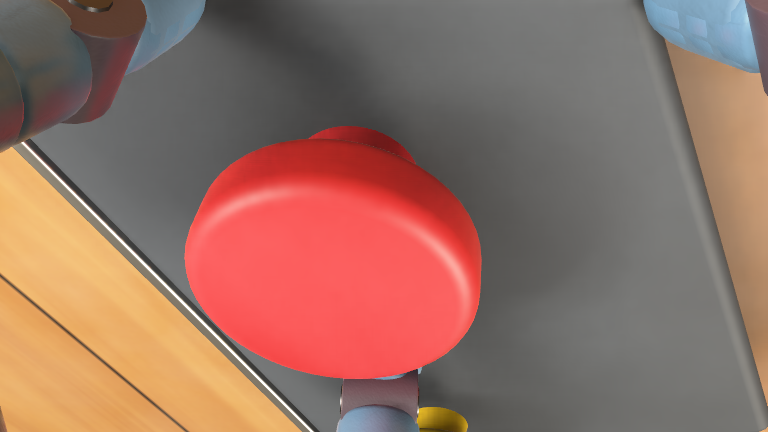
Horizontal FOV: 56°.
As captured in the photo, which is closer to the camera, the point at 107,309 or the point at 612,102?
the point at 612,102

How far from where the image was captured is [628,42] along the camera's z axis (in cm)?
12.5

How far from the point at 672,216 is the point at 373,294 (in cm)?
6.7

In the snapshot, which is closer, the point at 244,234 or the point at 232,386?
the point at 244,234

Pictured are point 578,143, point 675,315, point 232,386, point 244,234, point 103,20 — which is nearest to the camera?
point 103,20

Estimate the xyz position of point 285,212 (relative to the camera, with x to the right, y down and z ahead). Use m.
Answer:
(-0.016, -0.001, 0.116)

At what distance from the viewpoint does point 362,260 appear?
121 millimetres

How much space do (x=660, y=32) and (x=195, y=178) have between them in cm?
9.9

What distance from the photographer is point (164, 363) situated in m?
0.267

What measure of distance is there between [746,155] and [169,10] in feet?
0.442

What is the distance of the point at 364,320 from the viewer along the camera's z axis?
0.434ft

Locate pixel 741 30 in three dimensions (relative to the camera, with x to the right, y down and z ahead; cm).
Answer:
(4.8, -2.5, 9.8)

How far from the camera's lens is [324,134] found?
14.6 cm

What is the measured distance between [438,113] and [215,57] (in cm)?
4.4

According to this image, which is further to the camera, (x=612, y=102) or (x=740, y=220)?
(x=740, y=220)

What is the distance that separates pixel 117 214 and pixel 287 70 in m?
0.063

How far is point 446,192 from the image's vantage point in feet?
0.404

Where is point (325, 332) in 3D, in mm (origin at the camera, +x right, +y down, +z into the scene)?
(-11, 22, 136)

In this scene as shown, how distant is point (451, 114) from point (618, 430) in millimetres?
119

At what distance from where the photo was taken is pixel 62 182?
6.58 inches

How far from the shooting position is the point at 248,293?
131 millimetres

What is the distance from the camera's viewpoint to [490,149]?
14.5 centimetres

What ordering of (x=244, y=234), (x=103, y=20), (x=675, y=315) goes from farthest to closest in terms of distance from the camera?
(x=675, y=315) → (x=244, y=234) → (x=103, y=20)
